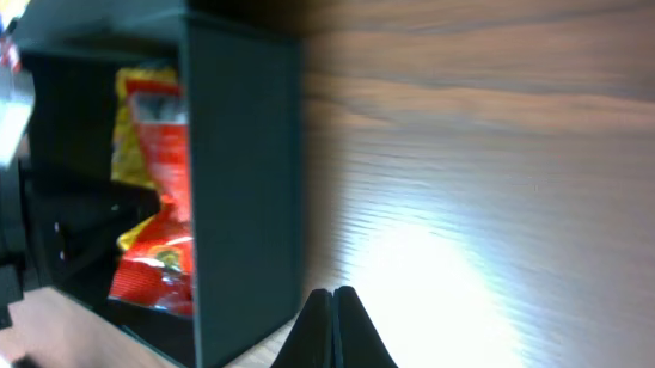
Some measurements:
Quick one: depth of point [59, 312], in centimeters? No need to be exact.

The camera is 52 centimeters from point [59, 312].

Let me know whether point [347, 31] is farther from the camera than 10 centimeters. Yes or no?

Yes

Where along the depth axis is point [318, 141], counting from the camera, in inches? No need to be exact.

9 inches, roughly.

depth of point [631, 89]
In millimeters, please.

The camera is 146 millimeters from point [631, 89].

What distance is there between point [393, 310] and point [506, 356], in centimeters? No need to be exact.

The distance is about 6 centimeters.

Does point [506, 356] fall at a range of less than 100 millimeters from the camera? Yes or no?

No

